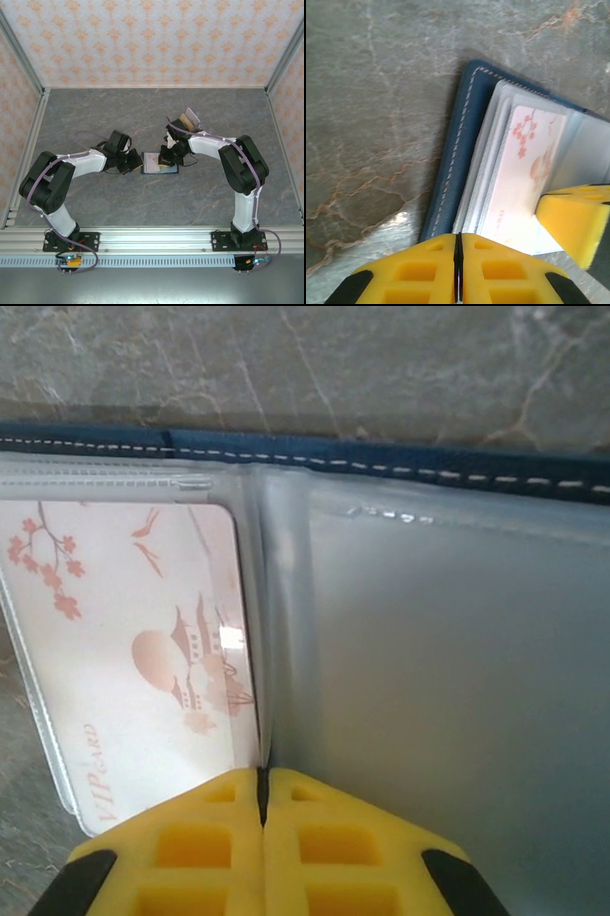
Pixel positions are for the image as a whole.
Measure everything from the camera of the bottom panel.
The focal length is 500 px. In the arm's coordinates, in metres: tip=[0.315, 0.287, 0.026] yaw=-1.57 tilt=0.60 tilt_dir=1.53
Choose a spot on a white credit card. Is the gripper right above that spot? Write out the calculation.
White credit card: pixel (129, 649)
Going straight down, the gripper lands at: (283, 777)
Offset right in the image ≈ -0.030 m
Offset up in the image ≈ 0.023 m
Image right, in the arm's axes = (cos(yaw), sin(yaw)) = (cos(-1.57), sin(-1.57)) = (0.001, -1.000)
Image up, in the arm's axes = (-sin(yaw), cos(yaw)) = (1.000, 0.001)
Move = offset right * image right + offset up * image up = -0.030 * (0.001, -1.000) + 0.023 * (1.000, 0.001) = (0.023, 0.030) m
New position = tip + move = (0.315, 0.287) + (0.023, 0.030) = (0.338, 0.317) m
Distance to move = sqrt(0.023^2 + 0.030^2) = 0.038 m
Lined up (within 0.02 m)? 0.038 >= 0.02, so no
